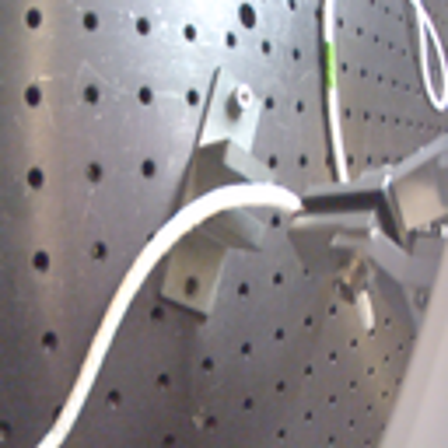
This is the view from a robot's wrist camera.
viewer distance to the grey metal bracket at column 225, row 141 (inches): 5.7
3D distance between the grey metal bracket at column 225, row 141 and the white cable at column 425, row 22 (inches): 11.7
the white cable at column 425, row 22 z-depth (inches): 12.5
